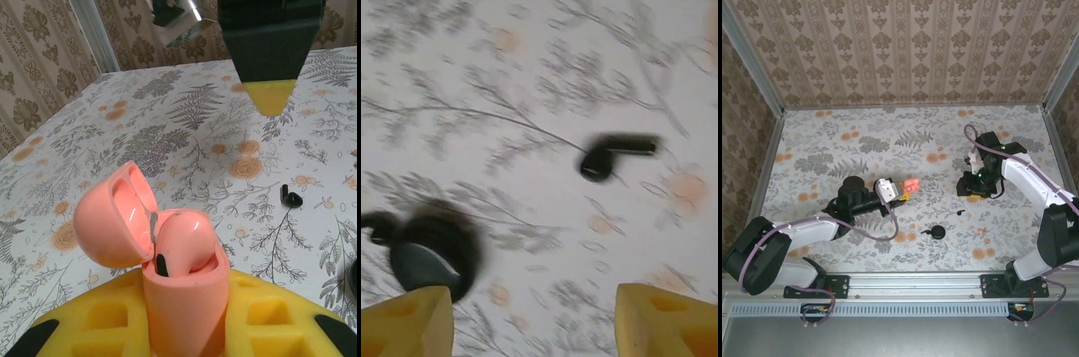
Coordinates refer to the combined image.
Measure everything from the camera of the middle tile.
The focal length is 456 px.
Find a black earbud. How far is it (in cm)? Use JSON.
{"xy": [598, 158], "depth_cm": 18.1}
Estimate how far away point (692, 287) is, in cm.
19.5
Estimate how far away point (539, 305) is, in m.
0.231
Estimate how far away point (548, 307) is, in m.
0.229
